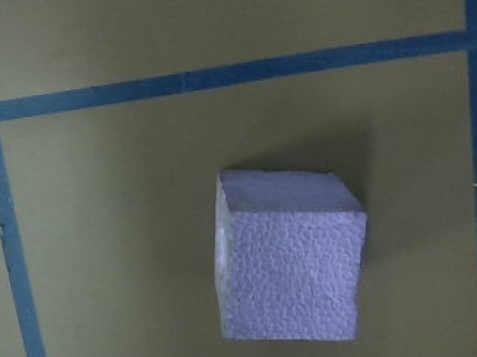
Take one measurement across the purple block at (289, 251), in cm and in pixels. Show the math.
True size ≈ 8.0 cm
Edge pixels: (287, 338), (292, 171)
Size in pixels = √((292 − 287)² + (338 − 171)²) = 167 px
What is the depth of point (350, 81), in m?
0.33
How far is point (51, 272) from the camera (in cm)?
34.9
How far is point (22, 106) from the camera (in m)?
0.33
